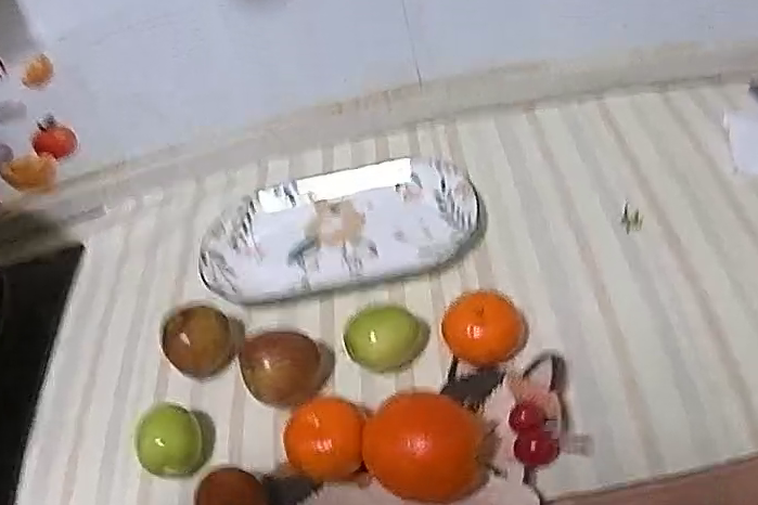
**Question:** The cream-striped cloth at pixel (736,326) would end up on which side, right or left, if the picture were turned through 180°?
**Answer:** left

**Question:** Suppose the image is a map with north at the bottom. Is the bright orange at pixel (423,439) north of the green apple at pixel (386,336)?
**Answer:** yes

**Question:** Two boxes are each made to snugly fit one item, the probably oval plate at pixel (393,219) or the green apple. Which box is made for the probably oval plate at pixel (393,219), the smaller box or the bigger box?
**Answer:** the bigger box

